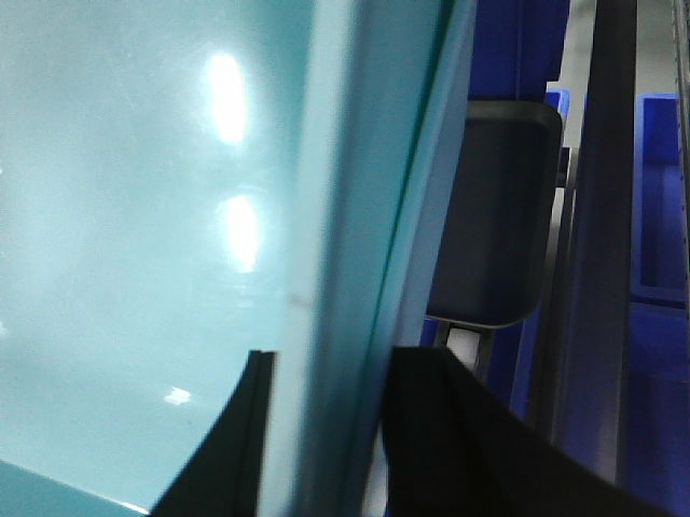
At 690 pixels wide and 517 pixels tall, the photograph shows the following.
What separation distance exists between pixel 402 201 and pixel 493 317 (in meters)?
0.298

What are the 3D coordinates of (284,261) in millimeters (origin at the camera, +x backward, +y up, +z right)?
(-174, -7, -20)

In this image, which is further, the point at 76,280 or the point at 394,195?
the point at 76,280

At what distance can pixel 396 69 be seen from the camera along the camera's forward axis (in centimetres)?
8.3

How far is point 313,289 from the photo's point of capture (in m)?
0.069

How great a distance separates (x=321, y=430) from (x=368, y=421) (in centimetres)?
1.9

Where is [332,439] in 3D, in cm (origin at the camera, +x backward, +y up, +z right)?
(-8.4, -3.1, -0.2)

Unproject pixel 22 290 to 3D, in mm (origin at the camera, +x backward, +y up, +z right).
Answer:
(-217, -20, -130)

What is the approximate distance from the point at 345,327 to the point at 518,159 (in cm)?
40.3

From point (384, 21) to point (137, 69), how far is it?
0.140m

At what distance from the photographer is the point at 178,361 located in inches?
7.62

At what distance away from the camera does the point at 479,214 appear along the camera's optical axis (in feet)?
1.384

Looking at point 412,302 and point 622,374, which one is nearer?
point 412,302

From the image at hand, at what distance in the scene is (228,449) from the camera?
0.257 ft

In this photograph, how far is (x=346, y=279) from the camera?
0.251 feet

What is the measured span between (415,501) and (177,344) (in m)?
0.143

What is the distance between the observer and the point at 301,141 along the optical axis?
0.167 meters

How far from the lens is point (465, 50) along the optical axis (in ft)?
0.366

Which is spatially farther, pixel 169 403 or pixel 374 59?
pixel 169 403

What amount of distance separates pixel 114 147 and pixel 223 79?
0.171 ft

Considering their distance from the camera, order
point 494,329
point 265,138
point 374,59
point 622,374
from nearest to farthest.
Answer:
point 374,59 < point 265,138 < point 622,374 < point 494,329

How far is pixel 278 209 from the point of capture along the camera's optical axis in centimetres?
17.5

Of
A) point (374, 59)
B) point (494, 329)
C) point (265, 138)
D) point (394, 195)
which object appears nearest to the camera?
point (374, 59)
